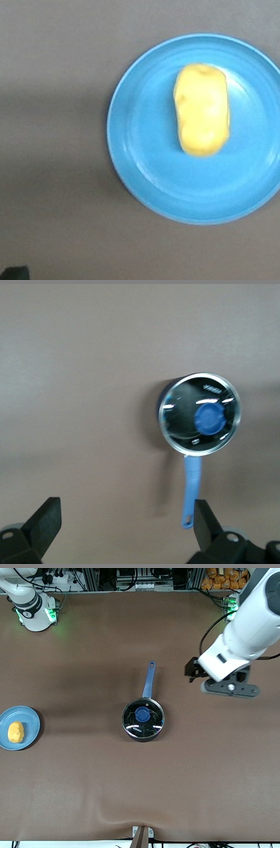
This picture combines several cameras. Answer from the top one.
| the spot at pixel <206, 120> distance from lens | 419mm |
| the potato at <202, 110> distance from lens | 418mm |
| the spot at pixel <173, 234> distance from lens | 496mm |
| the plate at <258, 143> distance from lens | 457mm |
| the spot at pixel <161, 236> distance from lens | 498mm |
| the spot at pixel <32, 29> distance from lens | 478mm |
